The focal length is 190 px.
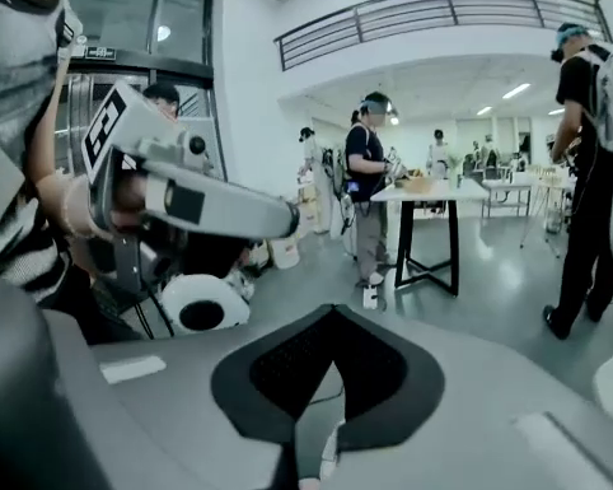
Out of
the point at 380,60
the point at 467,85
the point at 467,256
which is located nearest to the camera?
the point at 467,256

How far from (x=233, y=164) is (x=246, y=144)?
1.216 ft

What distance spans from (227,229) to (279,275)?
1.865 m

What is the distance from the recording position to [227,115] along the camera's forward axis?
2.207 meters

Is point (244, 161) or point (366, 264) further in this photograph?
point (244, 161)

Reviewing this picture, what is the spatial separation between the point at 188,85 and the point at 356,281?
10.611 ft

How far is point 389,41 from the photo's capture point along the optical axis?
1627 mm

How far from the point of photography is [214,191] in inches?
4.44

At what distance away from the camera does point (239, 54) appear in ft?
6.591

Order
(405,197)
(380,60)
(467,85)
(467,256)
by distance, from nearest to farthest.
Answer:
1. (405,197)
2. (467,256)
3. (380,60)
4. (467,85)

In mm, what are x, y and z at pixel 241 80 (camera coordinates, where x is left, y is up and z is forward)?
(1063, 2336, 2190)

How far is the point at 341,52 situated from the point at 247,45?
1.518 metres

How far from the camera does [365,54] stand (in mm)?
1884

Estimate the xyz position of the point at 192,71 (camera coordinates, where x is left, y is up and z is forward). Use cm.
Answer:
(160.7, 214.6, 176.6)

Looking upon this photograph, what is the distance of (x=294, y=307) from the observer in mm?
1464

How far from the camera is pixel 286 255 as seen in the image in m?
2.010

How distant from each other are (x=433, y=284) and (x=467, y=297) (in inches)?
10.83

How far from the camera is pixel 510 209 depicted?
199.4 centimetres

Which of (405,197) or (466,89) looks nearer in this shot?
(405,197)

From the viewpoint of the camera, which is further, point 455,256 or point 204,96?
point 204,96

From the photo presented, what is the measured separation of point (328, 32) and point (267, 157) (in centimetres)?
236.6

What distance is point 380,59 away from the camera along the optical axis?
1824 mm

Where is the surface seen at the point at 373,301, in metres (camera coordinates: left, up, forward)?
(-0.459, -0.407, 1.306)
